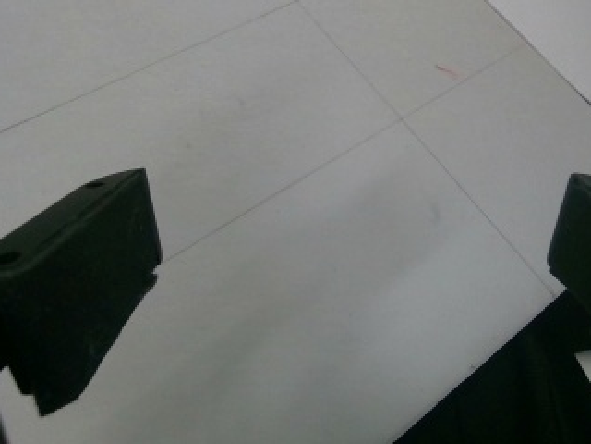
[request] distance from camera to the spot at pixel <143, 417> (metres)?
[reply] 0.148 metres
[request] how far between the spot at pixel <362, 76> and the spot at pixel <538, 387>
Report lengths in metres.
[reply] 0.163 metres
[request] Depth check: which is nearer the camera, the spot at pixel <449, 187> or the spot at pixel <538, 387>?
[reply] the spot at pixel <538, 387>
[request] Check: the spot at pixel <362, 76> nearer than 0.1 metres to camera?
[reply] no
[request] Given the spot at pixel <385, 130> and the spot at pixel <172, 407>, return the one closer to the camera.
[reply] the spot at pixel <172, 407>
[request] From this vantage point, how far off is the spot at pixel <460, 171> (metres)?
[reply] 0.186 metres
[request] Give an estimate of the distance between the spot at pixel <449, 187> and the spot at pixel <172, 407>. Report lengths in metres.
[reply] 0.147 metres
